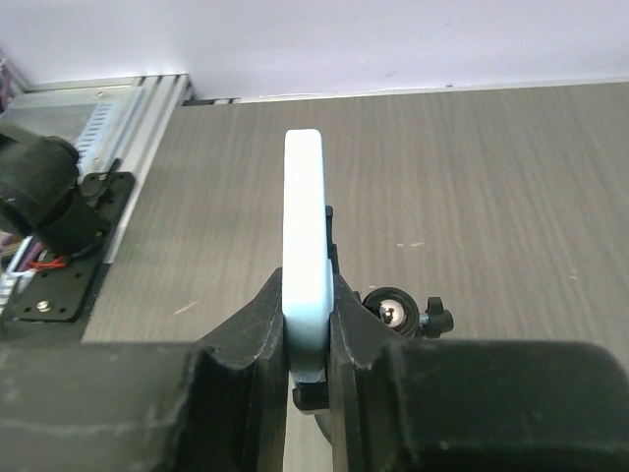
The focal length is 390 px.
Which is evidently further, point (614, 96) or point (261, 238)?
point (614, 96)

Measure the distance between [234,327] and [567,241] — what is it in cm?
39.1

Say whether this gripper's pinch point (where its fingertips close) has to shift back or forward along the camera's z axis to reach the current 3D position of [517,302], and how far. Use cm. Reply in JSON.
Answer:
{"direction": "forward", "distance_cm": 19.8}

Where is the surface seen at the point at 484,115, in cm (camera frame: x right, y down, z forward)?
(21.2, -15.2, 48.4)

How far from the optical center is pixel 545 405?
0.030m

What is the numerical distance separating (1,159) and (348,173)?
1.097 ft

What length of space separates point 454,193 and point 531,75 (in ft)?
0.919

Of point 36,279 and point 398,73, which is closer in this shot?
point 36,279

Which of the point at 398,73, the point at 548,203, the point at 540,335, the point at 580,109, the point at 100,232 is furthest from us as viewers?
the point at 398,73

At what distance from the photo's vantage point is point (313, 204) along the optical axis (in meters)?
0.113

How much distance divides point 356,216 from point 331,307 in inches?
12.71

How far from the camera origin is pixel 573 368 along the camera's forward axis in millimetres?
32

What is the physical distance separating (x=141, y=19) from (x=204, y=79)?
11.6 cm

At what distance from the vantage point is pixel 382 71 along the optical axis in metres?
0.575

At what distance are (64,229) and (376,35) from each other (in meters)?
0.457

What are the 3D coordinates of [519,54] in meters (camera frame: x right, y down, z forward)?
(0.286, -0.254, 0.535)

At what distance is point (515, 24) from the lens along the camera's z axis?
0.502 m

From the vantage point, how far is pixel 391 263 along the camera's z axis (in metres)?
0.385

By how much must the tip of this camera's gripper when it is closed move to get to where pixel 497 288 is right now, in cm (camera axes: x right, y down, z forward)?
(17.3, 3.2, 20.8)

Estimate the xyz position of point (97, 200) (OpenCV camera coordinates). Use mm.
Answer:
(-266, -43, 465)

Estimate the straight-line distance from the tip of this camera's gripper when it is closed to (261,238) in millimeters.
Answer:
277

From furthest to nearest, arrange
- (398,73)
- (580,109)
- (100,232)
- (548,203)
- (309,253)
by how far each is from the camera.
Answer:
1. (398,73)
2. (580,109)
3. (100,232)
4. (548,203)
5. (309,253)

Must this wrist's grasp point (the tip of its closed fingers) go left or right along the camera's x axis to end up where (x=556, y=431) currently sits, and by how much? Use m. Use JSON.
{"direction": "right", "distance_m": 0.021}

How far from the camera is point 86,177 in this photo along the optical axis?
19.28 inches

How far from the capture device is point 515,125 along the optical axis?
469mm

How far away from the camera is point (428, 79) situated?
1.896 ft

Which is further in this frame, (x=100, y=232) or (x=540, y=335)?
(x=100, y=232)
